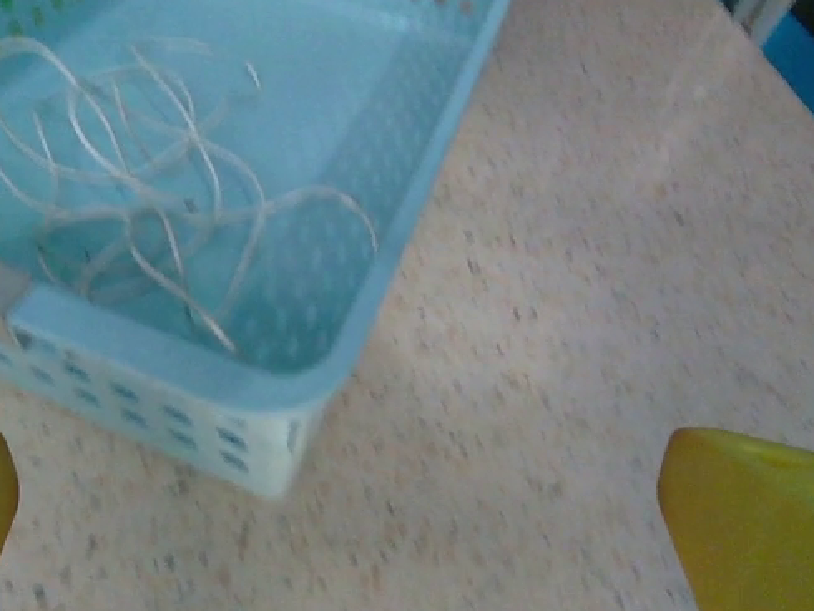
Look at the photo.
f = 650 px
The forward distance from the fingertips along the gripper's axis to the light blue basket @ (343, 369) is 0.03 m.
